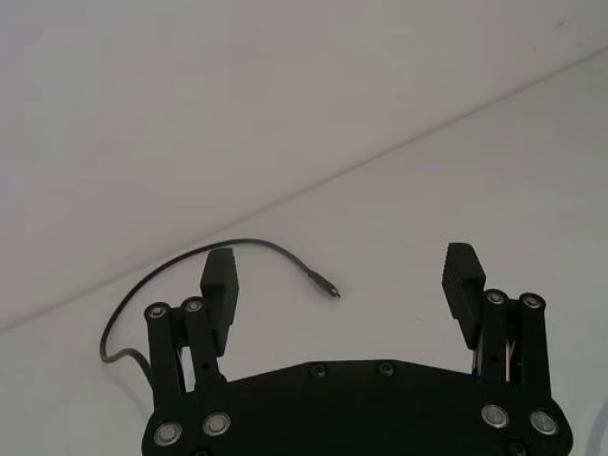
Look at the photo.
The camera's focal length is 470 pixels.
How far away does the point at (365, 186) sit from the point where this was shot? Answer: Around 54.5 centimeters
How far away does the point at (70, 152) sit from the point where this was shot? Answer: Around 44.4 centimeters
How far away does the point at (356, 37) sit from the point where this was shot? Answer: Around 56.6 centimeters
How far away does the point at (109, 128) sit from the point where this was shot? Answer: Around 45.5 centimeters
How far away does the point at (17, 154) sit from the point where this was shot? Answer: Around 42.1 centimeters
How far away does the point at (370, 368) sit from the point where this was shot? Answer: Around 11.7 centimeters
